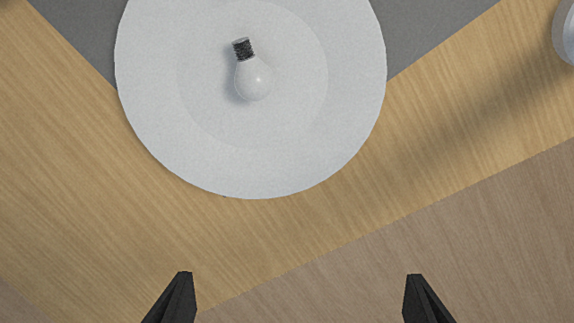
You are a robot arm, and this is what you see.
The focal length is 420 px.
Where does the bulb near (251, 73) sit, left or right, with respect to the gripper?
left
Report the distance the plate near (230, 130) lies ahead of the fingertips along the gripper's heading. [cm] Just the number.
29
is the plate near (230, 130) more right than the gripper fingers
no
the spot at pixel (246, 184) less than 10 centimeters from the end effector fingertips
no
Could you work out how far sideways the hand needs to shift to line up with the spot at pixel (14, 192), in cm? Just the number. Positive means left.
31
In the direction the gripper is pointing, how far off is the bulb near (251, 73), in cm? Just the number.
26
